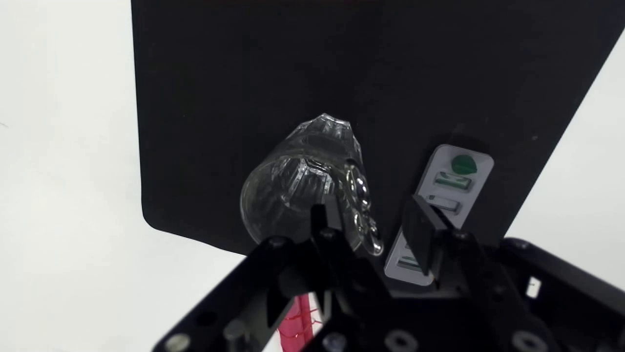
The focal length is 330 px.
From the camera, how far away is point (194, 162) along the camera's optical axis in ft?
1.11

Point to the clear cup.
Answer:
[292, 195]

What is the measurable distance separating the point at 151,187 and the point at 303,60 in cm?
21.5

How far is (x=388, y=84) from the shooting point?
0.902 feet

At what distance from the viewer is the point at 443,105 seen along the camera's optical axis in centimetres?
27.4

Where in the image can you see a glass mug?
(362, 187)

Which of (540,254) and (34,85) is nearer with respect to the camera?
(540,254)

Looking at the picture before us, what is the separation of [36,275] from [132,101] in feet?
1.07

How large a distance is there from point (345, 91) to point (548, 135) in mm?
168

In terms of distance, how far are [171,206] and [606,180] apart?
0.41m

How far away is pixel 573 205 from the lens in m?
0.29

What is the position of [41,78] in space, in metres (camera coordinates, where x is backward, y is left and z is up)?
(-0.330, 0.262, 0.095)

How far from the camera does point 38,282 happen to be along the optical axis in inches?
18.55

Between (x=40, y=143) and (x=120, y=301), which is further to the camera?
(x=120, y=301)

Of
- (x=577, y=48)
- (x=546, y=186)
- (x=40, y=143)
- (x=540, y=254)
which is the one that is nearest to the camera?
(x=540, y=254)

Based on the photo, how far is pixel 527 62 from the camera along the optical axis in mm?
252

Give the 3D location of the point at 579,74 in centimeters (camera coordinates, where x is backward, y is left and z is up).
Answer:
(-25.0, -20.3, 7.5)

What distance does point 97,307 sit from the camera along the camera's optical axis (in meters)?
0.47

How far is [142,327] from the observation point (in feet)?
1.56

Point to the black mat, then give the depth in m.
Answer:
(220, 73), 0.295 m
